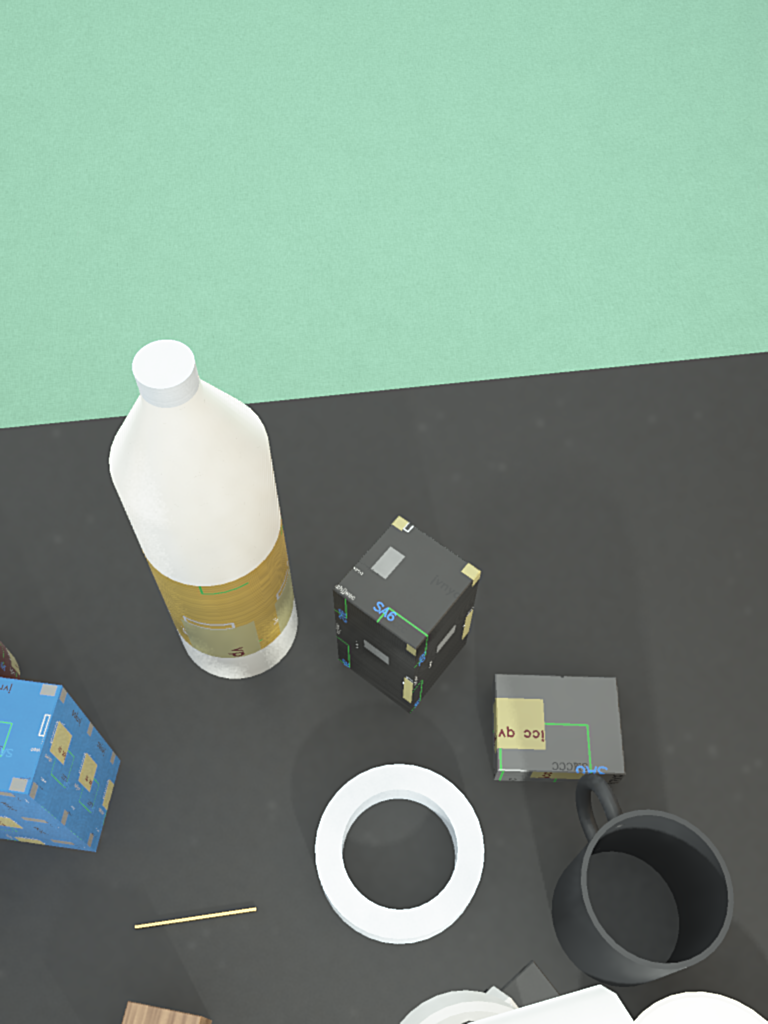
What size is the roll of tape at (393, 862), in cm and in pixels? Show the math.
Actual span ~ 11.0 cm
Edge pixels: (359, 932), (437, 775)
Apparent span = sqrt((437 - 359)**2 + (932 - 775)**2) = 175 px
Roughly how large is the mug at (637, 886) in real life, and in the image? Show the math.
Actual span ~ 10.3 cm
Edge pixels: (563, 871), (732, 907)
Apparent span = sqrt((732 - 563)**2 + (907 - 871)**2) = 173 px
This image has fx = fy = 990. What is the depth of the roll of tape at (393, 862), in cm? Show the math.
Distance from the camera = focal length * actual span / apparent span = 990 * 11.0 / 175 = 62.2 cm
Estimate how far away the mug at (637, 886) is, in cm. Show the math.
Distance from the camera = focal length * actual span / apparent span = 990 * 10.3 / 173 = 58.9 cm
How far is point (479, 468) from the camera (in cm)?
82.1
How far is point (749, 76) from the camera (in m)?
2.127
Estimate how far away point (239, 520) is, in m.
0.545
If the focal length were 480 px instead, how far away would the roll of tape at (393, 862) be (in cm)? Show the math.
Distance from the camera = focal length * actual span / apparent span = 480 * 11.0 / 175 = 30.2 cm
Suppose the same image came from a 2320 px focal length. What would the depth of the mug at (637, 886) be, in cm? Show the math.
Distance from the camera = focal length * actual span / apparent span = 2320 * 10.3 / 173 = 138.1 cm
